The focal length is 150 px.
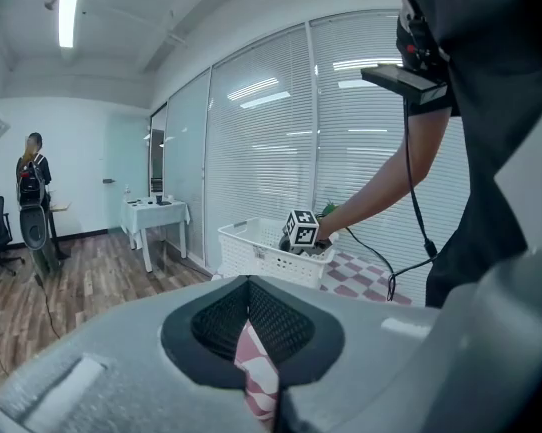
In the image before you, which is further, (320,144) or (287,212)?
(287,212)

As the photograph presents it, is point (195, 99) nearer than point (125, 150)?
Yes

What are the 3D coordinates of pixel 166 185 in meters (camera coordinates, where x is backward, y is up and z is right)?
(-1.957, 0.461, -1.596)

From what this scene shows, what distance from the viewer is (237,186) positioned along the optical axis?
1.26 metres

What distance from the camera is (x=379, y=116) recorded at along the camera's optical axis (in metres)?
0.68

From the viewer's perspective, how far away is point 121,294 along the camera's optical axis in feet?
3.18

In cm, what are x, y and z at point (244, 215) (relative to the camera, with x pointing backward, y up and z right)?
(-127.6, 0.7, -22.6)

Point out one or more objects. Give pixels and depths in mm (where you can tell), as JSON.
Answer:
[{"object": "basket", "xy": [263, 249], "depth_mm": 402}, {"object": "person", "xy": [33, 199]}]

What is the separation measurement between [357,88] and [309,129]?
40.5 centimetres

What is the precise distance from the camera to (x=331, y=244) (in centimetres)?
46.5

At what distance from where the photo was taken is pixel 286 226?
0.46 metres

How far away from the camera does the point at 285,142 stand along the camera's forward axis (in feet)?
3.23

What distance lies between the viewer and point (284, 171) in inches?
40.54

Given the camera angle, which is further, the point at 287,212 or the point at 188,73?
the point at 188,73

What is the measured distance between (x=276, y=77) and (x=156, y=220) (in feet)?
6.00

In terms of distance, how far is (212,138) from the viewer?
4.351ft

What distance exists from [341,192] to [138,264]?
7.579 feet

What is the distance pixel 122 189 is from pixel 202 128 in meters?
2.24
